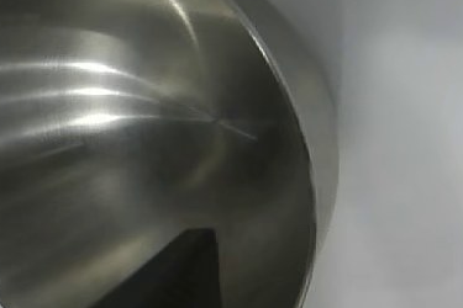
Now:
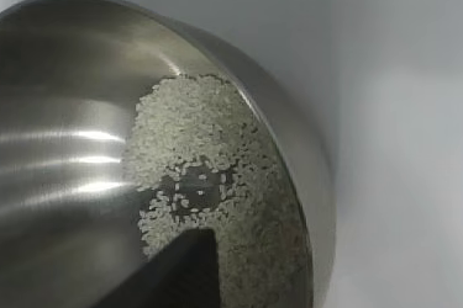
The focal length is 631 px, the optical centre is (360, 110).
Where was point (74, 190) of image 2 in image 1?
[72, 122]
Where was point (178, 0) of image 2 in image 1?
out of view
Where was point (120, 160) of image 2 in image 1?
[118, 93]
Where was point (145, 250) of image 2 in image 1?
[146, 185]
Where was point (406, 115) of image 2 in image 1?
[413, 48]
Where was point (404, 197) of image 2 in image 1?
[409, 133]
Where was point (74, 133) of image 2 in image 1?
[70, 64]
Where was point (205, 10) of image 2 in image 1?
out of view
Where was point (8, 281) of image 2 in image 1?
[8, 212]
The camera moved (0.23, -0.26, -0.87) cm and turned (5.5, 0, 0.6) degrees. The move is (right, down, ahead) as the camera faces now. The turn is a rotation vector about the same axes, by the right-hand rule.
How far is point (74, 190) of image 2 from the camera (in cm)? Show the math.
Match in image 1: (72, 122)
Lens distortion: small
With the camera's turn undone = (72, 122) rotated by (-5.5, 0, -0.6) degrees = (71, 186)
Shift in y = 186 − 190 = -4 px, too small to triangulate
Depth by eye ≈ 33.8 cm
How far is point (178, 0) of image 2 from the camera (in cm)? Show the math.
Match in image 1: out of view, so can't triangulate
Depth by eye ≈ 33.2 cm
